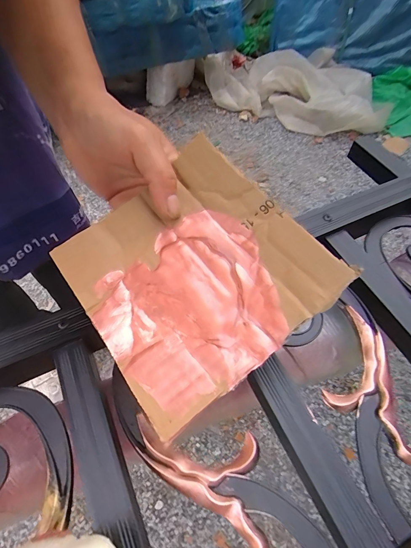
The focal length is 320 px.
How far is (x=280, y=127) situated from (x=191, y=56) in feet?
1.44

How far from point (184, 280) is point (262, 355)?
0.07 meters

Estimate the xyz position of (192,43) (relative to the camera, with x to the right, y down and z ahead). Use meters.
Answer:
(-0.048, -0.853, 1.180)

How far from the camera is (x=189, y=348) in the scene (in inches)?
8.28

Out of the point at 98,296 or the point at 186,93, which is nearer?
the point at 98,296

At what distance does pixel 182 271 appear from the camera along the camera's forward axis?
0.758 ft

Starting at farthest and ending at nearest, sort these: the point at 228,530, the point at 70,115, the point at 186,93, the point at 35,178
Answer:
the point at 186,93 → the point at 228,530 → the point at 35,178 → the point at 70,115

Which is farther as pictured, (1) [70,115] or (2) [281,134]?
(2) [281,134]

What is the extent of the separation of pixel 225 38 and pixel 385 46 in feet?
2.06

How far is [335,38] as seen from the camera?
136.4cm

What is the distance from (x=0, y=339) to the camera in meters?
0.26

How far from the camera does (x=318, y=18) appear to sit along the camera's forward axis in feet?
4.48

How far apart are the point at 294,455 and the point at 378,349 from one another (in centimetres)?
11.6

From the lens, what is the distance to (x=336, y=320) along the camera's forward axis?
1.054 ft

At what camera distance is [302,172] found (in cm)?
133.0

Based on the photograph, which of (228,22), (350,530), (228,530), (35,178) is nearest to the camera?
(350,530)

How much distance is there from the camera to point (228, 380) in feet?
0.64

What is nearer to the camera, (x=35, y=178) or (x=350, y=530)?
(x=350, y=530)

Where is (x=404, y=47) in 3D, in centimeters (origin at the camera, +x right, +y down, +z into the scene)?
(69.5, -79.0, 111.2)

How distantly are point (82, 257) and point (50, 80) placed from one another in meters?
0.14

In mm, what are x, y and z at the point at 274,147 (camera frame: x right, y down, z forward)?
(293, -536, 1349)

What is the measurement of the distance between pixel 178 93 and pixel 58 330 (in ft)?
4.60

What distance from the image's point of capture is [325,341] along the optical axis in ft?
1.03
